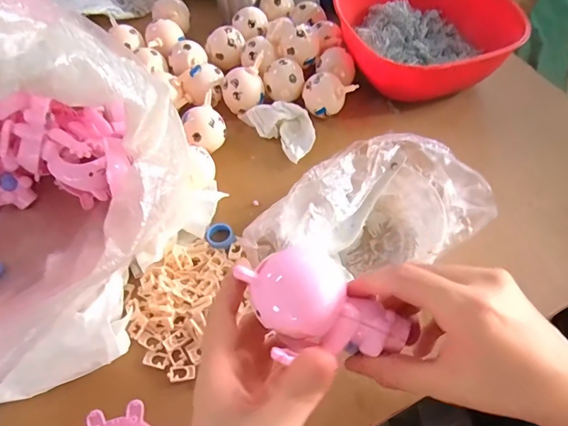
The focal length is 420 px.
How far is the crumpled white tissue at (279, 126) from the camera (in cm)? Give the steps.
Endpoints: (254, 106), (309, 150)
True size ~ 8.2 cm
Apparent size = sqrt((309 - 254)**2 + (150 - 106)**2) = 70 px
Distance = focal length * true size / apparent size = 420 * 8.2 / 70 = 49.2 cm
